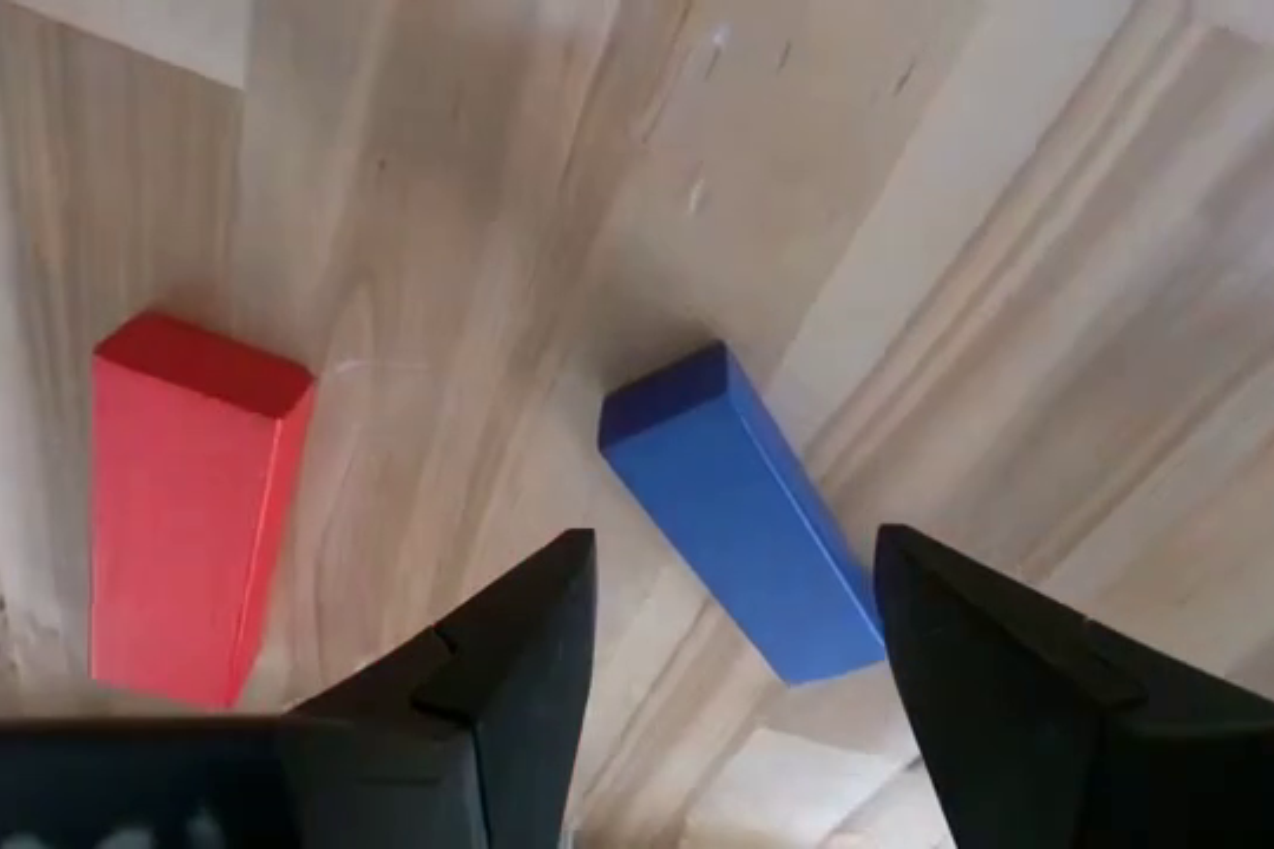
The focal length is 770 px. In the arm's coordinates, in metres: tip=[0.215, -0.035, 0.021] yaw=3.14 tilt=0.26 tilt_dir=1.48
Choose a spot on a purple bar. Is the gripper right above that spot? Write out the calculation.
Purple bar: at (744, 543)
Where the gripper would land: (740, 473)
Gap right in the image ≈ 0.002 m
Gap up in the image ≈ -0.016 m
Image right, in the arm's axes = (cos(yaw), sin(yaw)) = (cos(3.14), sin(3.14)) = (-1.000, 0.002)
Image up, in the arm's axes = (-sin(yaw), cos(yaw)) = (-0.002, -1.000)
Move = gap right × image right + gap up × image up = 0.002 × (-1.000, 0.002) + (-0.016) × (-0.002, -1.000) = (-0.002, 0.016) m
Goal = tip + move = (0.215, -0.035) + (-0.002, 0.016) = (0.213, -0.019) m
Distance to move = √((-0.002)² + 0.016²) = 0.016 m
Lined up (within 0.02 m)? 0.016 < 0.02, so yes
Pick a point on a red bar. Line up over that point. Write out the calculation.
Red bar: at (185, 510)
Where the gripper would land: (740, 473)
Gap right in the image ≈ -0.097 m
Gap up in the image ≈ -0.011 m
Image right, in the arm's axes = (cos(yaw), sin(yaw)) = (cos(3.14), sin(3.14)) = (-1.000, 0.002)
Image up, in the arm's axes = (-sin(yaw), cos(yaw)) = (-0.002, -1.000)
Move = gap right × image right + gap up × image up = -0.097 × (-1.000, 0.002) + (-0.011) × (-0.002, -1.000) = (0.097, 0.011) m
Goal = tip + move = (0.215, -0.035) + (0.097, 0.011) = (0.312, -0.024) m
Distance to move = √(0.097² + 0.011²) = 0.098 m
Lined up to begin with (within 0.02 m)? 0.098 ≥ 0.02, so no
